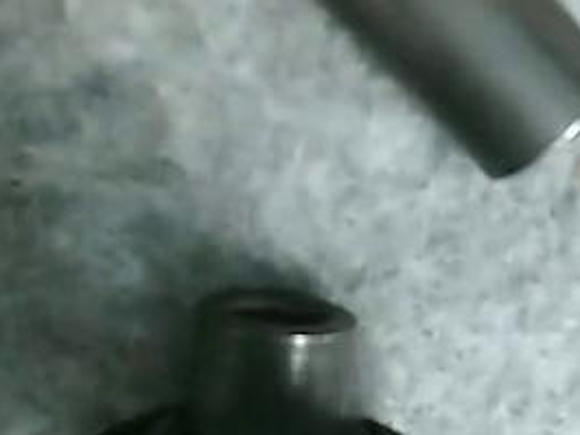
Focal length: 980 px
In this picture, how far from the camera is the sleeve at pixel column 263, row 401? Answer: It's about 11.3 centimeters away.
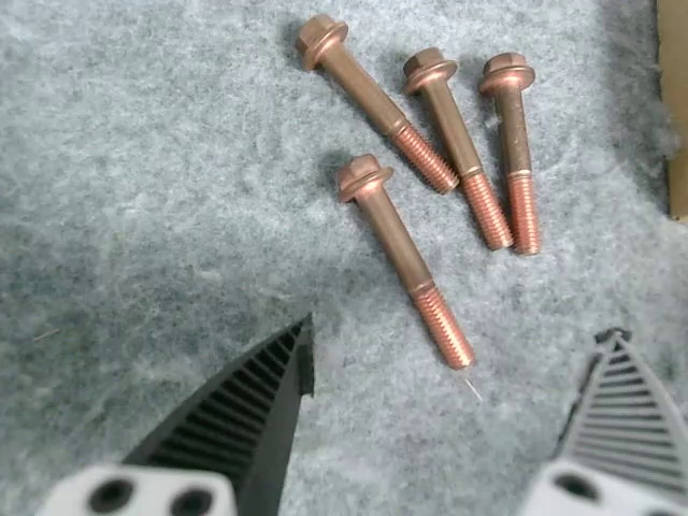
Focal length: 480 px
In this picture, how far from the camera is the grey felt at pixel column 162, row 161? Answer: It's about 15.5 centimeters away.
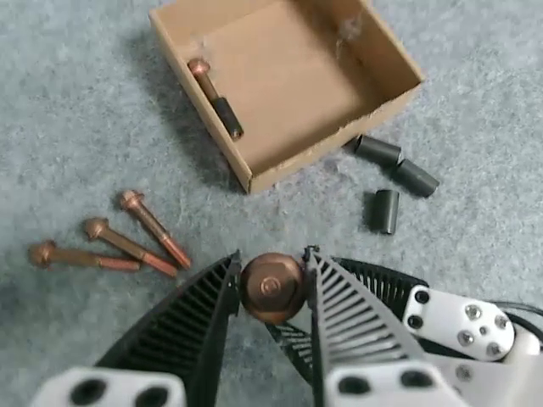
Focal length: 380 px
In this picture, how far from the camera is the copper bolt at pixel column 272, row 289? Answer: It's about 12.0 centimeters away.
